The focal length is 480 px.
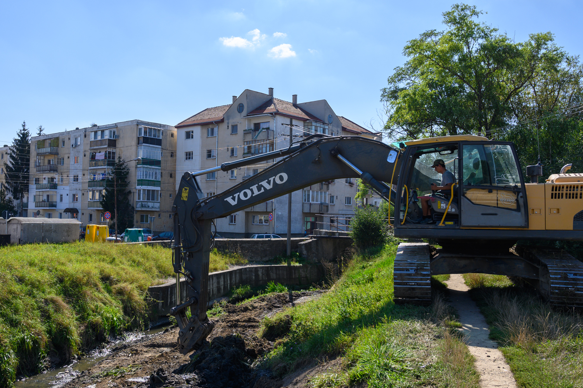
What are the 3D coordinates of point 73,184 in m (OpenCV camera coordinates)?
(-27.07, -1.18, 57.53)

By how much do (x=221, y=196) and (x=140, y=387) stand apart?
151 inches

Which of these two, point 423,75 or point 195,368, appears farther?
point 423,75

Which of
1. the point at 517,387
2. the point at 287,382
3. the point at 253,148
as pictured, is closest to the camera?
the point at 517,387

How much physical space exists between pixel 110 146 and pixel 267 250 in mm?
33275

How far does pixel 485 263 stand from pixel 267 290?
547 inches

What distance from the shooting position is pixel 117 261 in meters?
18.0

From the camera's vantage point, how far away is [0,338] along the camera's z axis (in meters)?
10.4

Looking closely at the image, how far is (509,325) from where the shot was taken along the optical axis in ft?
23.5

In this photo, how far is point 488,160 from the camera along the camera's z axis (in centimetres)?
864

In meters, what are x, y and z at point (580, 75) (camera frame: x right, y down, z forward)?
(16.92, -6.96, 29.37)

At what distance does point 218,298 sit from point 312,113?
31589 mm

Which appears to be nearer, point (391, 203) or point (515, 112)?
point (391, 203)

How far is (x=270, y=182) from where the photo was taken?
9472 millimetres

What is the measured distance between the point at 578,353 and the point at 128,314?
42.6 feet

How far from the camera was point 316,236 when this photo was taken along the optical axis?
104 feet

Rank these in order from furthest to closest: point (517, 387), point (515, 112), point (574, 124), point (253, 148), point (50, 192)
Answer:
1. point (50, 192)
2. point (253, 148)
3. point (515, 112)
4. point (574, 124)
5. point (517, 387)

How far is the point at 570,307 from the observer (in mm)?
8299

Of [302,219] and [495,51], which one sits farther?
[302,219]

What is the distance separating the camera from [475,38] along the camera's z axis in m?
25.6

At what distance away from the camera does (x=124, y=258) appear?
18593 millimetres

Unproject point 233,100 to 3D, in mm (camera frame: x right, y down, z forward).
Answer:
(-6066, -9746, 49482)

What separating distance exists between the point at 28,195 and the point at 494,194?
6600 cm
